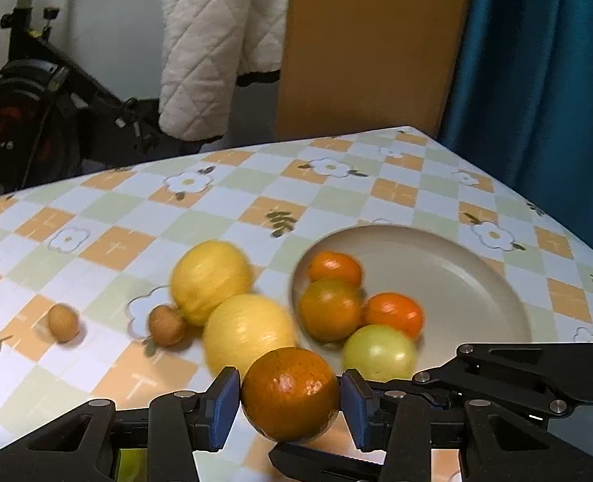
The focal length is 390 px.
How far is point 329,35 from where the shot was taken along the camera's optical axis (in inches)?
24.08

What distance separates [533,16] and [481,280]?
0.516 metres

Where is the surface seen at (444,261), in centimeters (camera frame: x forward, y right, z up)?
(33.8, 13.5, -1.6)

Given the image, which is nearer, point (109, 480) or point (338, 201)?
point (109, 480)

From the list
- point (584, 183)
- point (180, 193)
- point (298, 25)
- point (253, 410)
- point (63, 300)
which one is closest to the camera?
point (253, 410)

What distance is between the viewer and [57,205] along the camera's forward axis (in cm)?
38.3

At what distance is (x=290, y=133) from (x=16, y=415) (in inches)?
25.68

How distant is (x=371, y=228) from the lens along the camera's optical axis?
1.134ft

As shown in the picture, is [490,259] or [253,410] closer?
[253,410]

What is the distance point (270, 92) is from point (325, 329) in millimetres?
979

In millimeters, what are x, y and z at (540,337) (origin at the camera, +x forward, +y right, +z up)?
(291, 219, -80)

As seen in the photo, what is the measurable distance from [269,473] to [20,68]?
124.9 centimetres

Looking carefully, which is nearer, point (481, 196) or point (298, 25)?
point (481, 196)

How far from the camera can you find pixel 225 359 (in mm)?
207

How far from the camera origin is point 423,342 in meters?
0.274

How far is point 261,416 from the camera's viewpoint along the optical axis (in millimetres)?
133

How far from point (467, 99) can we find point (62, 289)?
0.697 metres

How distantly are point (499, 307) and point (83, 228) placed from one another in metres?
0.398

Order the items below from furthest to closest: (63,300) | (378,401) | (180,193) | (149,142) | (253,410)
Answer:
(149,142) → (180,193) → (63,300) → (253,410) → (378,401)

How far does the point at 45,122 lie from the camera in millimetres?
975

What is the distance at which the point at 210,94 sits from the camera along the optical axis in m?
0.785

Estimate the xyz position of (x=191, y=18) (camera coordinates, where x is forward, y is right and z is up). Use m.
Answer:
(0.701, -0.214, 0.473)

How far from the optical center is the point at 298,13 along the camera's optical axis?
0.590 m
